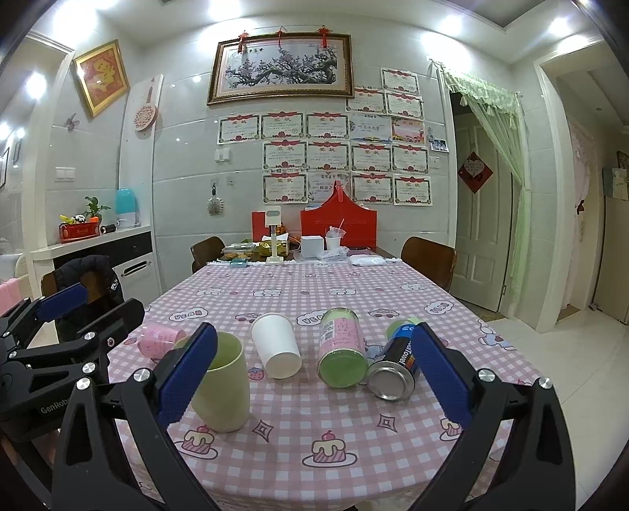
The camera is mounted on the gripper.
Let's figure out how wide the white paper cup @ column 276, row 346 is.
58 mm

